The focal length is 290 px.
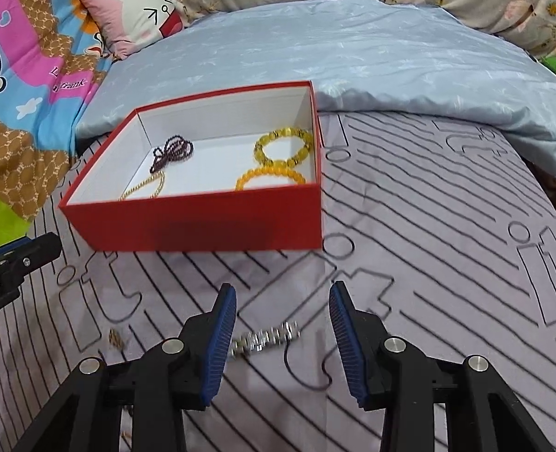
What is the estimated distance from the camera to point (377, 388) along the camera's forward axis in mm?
64

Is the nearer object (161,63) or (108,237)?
(108,237)

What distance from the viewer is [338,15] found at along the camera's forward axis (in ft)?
2.250

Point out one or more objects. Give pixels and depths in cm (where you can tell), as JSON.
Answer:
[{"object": "striped cover", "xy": [443, 280], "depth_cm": 18.4}, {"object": "silver chain", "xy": [267, 338]}]

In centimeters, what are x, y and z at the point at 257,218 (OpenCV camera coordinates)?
(-1.4, -0.5, 19.5)

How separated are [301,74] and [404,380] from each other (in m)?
0.404

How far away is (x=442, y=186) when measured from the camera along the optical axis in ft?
0.802

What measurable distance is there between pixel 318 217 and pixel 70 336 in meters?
0.231

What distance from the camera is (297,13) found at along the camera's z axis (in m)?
0.750

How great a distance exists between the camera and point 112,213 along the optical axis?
0.654 feet

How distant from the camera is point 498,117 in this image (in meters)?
0.301

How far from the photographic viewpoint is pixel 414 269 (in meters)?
0.195

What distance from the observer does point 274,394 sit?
0.155 meters

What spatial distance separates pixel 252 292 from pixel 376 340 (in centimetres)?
13.1

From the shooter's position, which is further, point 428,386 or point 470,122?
point 470,122

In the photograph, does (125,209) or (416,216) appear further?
(416,216)

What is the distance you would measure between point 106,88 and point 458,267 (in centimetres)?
69.3

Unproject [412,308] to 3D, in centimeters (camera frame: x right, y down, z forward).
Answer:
(9.2, 5.6, 17.6)
